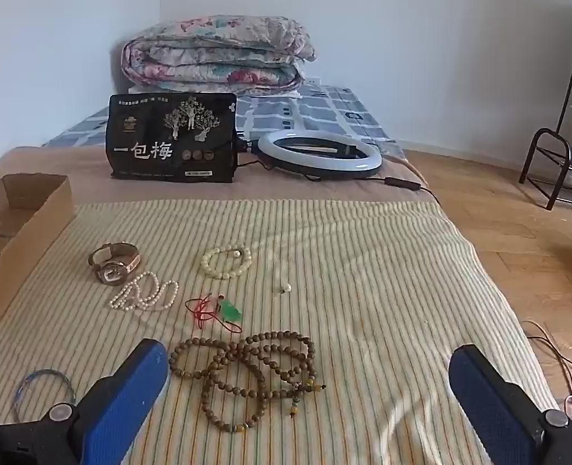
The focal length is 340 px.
- foreground pick, the spot at pixel x=74, y=409 vs the spot at pixel x=82, y=119: The spot at pixel x=74, y=409.
- lens-to-spot at pixel x=328, y=38 distance: 151.7 cm.
- measured depth of the spot at pixel x=148, y=67: 113.1 cm.
- the spot at pixel x=451, y=202 vs the spot at pixel x=84, y=4 nearer: The spot at pixel x=84, y=4.
- distance camera to the spot at pixel x=284, y=113: 105.6 cm.
